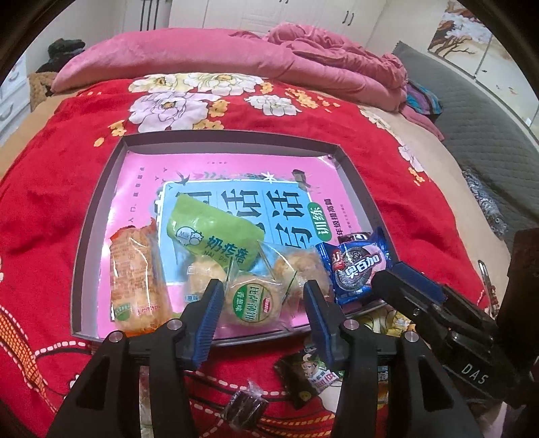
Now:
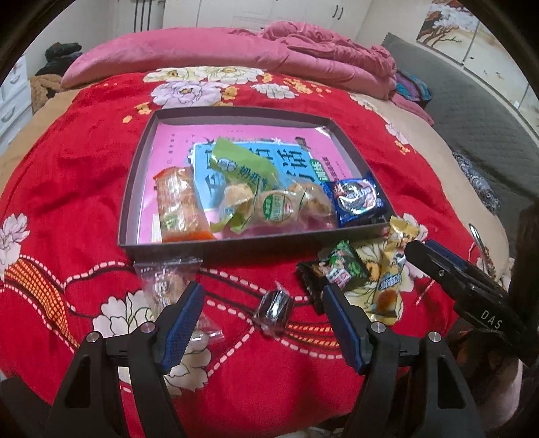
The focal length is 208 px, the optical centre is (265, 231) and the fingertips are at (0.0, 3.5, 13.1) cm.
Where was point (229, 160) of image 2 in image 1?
[192, 230]
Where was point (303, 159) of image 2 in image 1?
[300, 204]
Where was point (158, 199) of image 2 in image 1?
[111, 275]
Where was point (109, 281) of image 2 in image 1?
[73, 362]
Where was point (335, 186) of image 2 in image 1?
[334, 253]
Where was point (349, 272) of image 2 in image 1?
[336, 372]
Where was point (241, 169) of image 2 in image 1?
[209, 241]
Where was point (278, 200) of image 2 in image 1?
[254, 293]
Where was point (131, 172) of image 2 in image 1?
[84, 229]
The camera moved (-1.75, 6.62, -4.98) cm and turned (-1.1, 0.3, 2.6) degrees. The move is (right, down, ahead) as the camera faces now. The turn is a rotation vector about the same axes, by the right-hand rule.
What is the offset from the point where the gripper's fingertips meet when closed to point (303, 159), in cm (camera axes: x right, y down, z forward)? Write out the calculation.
Match in image 1: (300, 204)
Lens distortion: too large to triangulate
Depth ~ 28.6 cm
Right of the camera ~ 5.5 cm
Down from the camera ~ -10.4 cm
From the fingertips = (right, down, depth) - fingertips = (5.5, -10.4, 28.6) - (0.0, 3.5, 13.1) = (5.5, -13.9, 15.5) cm
Between the fingers? no
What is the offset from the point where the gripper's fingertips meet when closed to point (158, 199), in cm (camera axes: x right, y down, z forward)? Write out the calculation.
Match in image 1: (111, 275)
Lens distortion: too large to triangulate
Depth ~ 17.4 cm
Right of the camera ~ -9.9 cm
Down from the camera ~ -2.9 cm
From the fingertips = (right, down, depth) - fingertips = (-9.9, -2.9, 17.4) - (0.0, 3.5, 13.1) = (-9.9, -6.4, 4.3) cm
Between the fingers? no
